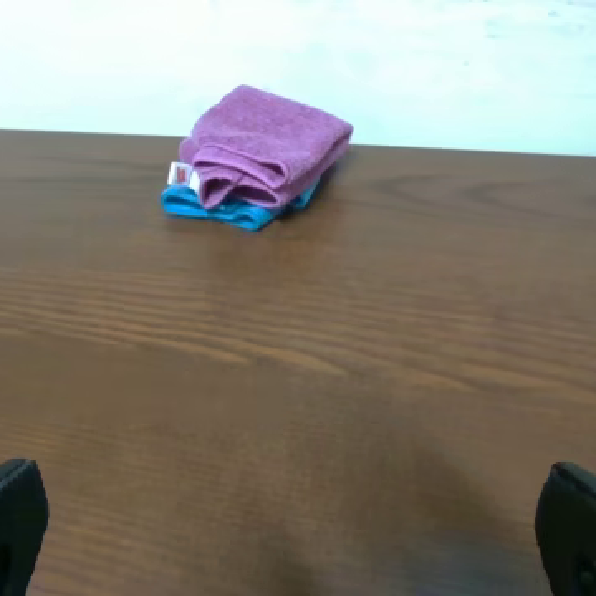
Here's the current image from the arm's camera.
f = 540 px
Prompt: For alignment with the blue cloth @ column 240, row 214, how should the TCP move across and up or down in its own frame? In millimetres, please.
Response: 40 millimetres to the left and 66 millimetres down

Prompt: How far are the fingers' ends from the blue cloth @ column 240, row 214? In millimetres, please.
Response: About 384 millimetres

